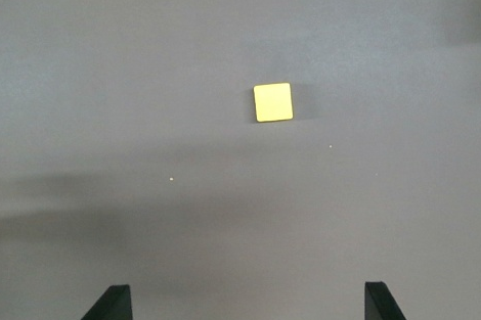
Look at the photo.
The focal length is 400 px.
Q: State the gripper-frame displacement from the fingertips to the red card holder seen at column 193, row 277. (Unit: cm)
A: not in frame
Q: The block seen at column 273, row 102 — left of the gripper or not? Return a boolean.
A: false
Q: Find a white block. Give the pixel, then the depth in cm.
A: not in the image
